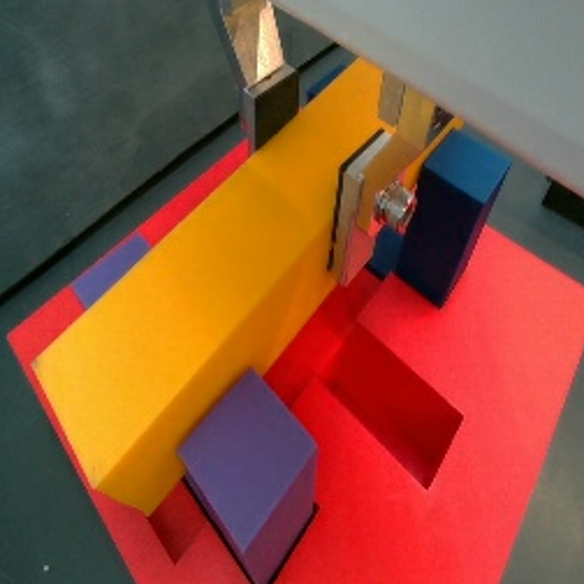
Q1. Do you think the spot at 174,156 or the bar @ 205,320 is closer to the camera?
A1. bar @ 205,320

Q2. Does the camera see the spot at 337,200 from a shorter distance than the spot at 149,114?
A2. yes

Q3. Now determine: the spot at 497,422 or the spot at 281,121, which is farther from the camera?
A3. spot at 497,422

